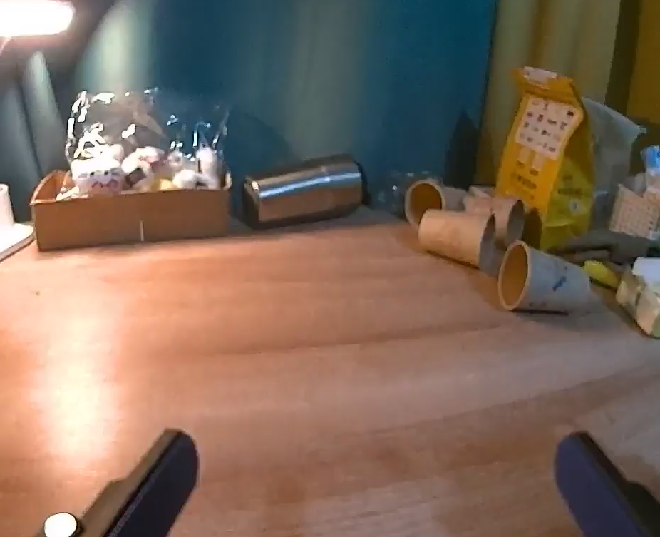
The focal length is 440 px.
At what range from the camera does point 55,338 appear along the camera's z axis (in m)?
0.33

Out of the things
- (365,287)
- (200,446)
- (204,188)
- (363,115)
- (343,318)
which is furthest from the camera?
(363,115)

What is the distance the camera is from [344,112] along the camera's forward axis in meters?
0.63

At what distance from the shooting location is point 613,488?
0.07 m

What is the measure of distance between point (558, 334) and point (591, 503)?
366 millimetres

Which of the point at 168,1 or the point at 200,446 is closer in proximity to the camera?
the point at 200,446

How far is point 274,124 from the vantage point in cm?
63.1

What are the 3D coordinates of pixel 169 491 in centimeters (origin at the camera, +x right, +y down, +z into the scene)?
(-3.9, 5.1, 8.8)

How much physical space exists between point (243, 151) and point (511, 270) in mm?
413

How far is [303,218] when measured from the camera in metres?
0.59

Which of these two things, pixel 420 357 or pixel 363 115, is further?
pixel 363 115

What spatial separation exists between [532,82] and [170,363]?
58.0 centimetres

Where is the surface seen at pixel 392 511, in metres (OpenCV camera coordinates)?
(0.033, 0.137, 0.219)

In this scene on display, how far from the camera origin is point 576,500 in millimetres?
83

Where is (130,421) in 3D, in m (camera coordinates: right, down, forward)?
(-0.137, 0.098, 0.259)

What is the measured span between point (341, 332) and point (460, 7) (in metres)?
0.56

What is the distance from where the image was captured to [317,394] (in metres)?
0.30

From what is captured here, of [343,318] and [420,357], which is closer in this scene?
[420,357]

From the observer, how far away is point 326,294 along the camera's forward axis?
43.7 cm

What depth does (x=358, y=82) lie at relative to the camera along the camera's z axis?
61.3 centimetres

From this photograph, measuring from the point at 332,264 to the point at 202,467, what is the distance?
0.30m

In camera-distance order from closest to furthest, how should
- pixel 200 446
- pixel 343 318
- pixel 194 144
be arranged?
pixel 200 446 → pixel 343 318 → pixel 194 144

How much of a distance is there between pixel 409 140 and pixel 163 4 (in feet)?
1.41
